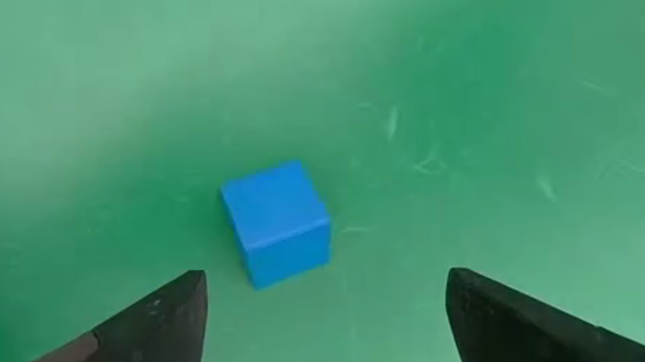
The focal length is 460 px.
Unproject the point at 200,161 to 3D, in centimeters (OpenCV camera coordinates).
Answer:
(-4.3, -0.7, 15.7)

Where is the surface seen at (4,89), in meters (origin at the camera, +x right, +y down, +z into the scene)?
(-0.099, -0.029, 0.136)

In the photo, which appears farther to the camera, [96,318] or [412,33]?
[412,33]

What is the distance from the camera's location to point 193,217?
158 mm

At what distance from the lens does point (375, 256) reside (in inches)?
7.18

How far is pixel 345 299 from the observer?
18.0 centimetres

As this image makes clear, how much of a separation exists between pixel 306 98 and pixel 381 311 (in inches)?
3.53

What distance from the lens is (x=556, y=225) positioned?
208 millimetres

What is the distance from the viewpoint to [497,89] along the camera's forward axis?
0.632 feet

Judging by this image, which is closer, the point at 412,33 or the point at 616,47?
the point at 412,33

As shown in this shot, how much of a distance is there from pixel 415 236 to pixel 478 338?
0.316ft

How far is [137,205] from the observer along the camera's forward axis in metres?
0.152

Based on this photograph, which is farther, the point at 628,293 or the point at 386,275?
the point at 628,293

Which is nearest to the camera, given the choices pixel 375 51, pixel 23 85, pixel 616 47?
pixel 23 85

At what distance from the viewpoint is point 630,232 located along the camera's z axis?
222 mm

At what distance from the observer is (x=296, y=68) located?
16.5 centimetres

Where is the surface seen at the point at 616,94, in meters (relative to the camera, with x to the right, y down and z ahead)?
(0.126, -0.037, 0.211)

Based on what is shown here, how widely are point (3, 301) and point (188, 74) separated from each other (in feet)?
0.322

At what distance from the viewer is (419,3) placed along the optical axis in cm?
17.8

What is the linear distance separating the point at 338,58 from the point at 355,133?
28 mm

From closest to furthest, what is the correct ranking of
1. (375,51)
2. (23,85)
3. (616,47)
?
(23,85), (375,51), (616,47)

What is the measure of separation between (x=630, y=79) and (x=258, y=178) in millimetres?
170
